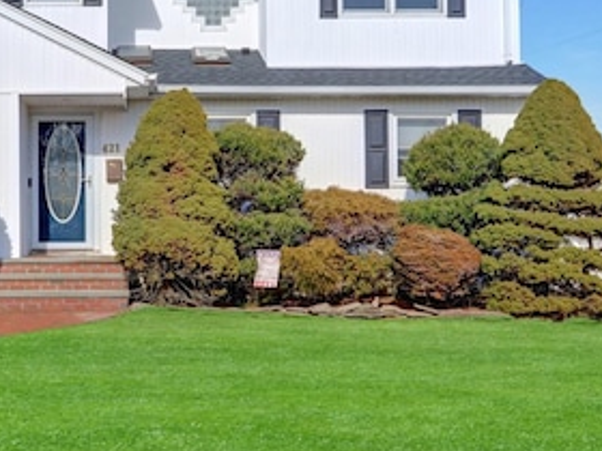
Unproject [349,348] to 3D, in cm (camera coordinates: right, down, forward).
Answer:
(48, 129, 993)

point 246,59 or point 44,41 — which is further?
point 246,59

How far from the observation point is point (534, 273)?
43.3 ft

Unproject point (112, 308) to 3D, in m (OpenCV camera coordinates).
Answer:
(-2.64, 1.17, 12.64)

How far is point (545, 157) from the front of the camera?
534 inches

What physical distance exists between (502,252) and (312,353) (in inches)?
194

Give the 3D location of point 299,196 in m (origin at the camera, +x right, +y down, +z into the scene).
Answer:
(-0.03, -0.45, 14.00)

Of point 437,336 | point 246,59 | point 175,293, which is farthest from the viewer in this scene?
point 246,59

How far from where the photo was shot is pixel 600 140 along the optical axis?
1377cm

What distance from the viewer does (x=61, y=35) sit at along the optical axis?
45.3 feet

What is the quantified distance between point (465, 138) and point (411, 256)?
2411mm

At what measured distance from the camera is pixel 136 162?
1339 centimetres

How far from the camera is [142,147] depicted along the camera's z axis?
1336 centimetres

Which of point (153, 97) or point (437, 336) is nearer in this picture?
point (437, 336)

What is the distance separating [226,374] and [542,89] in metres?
7.72

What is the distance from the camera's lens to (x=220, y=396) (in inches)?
288

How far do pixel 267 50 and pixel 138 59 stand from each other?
7.68ft

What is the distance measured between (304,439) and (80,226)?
10121mm

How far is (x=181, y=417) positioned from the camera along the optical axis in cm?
656

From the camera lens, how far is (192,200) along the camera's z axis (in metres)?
13.0

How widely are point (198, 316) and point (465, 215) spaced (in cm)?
440

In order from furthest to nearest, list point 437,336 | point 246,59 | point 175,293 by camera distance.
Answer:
point 246,59, point 175,293, point 437,336
